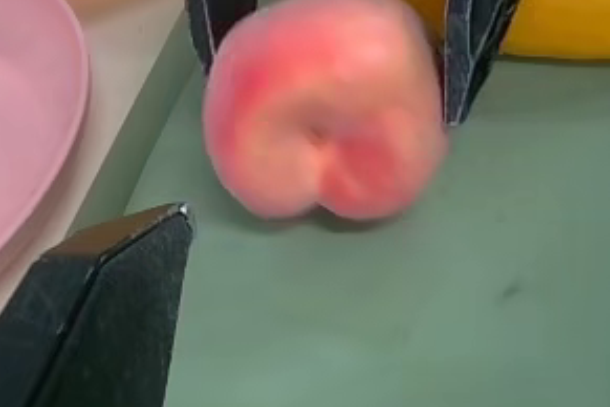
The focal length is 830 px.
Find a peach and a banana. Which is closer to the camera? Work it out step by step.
Peach: pixel (321, 105), depth ~ 20.5 cm
Banana: pixel (592, 5), depth ~ 25.7 cm
Comparison: 20.5 < 25.7
Answer: peach
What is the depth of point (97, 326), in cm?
7.3
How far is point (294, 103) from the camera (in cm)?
20.6
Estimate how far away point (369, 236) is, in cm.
24.3
